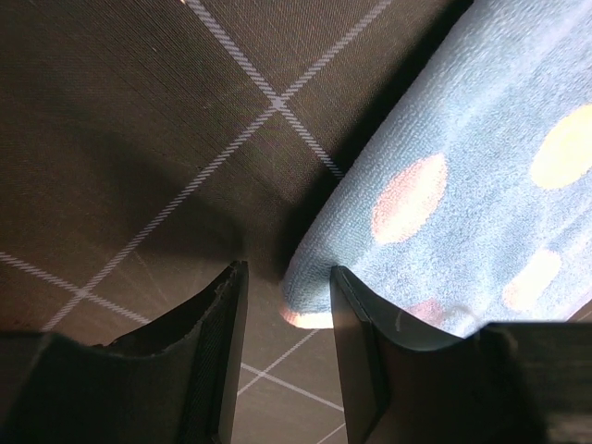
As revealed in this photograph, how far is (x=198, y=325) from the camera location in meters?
0.081

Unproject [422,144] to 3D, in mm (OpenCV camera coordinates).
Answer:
(46, -29, 134)

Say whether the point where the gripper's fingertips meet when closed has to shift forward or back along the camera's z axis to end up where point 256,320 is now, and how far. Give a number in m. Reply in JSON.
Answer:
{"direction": "forward", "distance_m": 0.031}

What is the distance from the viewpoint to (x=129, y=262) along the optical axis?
14.0 centimetres

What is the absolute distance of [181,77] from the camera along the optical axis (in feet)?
0.364

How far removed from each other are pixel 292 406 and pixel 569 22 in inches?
9.49

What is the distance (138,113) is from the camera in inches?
4.43

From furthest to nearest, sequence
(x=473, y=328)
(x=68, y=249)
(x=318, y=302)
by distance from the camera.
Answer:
(x=473, y=328) > (x=318, y=302) > (x=68, y=249)

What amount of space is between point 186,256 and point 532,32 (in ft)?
0.486

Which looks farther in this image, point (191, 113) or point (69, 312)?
point (69, 312)

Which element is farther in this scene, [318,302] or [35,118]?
[318,302]

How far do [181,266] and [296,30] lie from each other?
0.322 ft

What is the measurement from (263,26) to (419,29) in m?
0.056

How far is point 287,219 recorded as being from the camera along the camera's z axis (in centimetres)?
15.3

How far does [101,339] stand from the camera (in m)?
0.156

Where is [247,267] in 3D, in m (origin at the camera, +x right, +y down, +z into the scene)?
(-0.019, 0.017, 0.138)

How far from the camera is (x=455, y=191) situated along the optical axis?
163mm

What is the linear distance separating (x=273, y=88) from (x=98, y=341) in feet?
0.423

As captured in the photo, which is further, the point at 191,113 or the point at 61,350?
the point at 191,113

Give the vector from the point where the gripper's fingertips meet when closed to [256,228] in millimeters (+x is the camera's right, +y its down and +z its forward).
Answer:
(-13, -16, 1)

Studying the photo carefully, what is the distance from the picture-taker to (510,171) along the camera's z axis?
0.166 meters

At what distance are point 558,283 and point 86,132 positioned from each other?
28.2 cm

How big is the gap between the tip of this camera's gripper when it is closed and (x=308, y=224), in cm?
2.2

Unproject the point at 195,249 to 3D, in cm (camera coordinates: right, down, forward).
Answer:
(-4.1, 1.0, 14.6)

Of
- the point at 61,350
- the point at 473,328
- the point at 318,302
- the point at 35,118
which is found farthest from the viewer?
the point at 473,328

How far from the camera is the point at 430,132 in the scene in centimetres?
13.2

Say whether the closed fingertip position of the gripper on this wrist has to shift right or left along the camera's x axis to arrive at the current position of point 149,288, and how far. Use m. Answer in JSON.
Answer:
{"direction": "left", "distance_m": 0.058}
